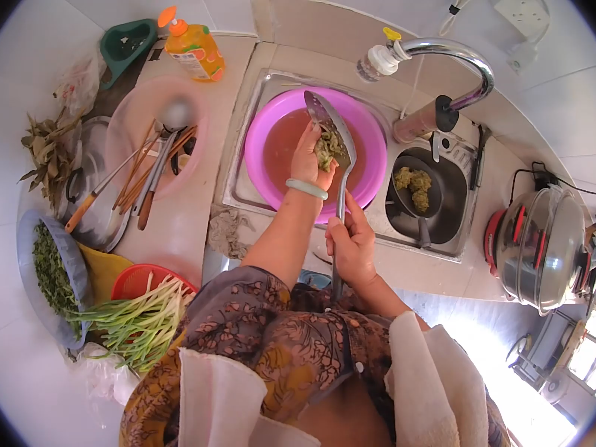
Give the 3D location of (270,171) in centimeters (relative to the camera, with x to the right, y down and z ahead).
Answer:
(-7.3, -13.9, 59.4)

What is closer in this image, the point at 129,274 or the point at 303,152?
the point at 303,152

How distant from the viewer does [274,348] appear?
20.5 centimetres

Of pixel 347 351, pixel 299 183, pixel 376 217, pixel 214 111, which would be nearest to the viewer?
pixel 347 351

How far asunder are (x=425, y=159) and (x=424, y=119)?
0.285 meters

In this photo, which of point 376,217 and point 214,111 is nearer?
point 214,111

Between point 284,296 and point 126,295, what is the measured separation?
0.531 meters

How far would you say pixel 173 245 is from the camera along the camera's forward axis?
0.536 metres

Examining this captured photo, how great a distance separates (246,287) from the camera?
0.970 feet

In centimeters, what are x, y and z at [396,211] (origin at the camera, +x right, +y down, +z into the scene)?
(31.1, -3.7, 67.4)

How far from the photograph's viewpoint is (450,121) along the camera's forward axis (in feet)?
1.083

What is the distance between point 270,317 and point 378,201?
406mm

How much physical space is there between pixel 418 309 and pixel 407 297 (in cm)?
11.7

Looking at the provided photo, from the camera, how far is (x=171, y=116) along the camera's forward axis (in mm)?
463

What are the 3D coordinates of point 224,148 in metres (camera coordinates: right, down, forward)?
(-0.181, -0.186, 0.526)

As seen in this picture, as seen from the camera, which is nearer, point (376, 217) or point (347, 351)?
point (347, 351)

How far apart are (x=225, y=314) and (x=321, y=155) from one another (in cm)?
29.4

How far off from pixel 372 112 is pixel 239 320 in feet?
1.842

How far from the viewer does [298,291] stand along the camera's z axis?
41.0 centimetres

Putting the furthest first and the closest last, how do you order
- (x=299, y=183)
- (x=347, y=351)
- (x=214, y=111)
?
(x=214, y=111), (x=299, y=183), (x=347, y=351)

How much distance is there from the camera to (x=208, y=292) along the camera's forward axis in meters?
0.290

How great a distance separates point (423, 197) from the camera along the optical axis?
603 mm

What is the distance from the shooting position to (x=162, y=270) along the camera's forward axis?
1.701 ft
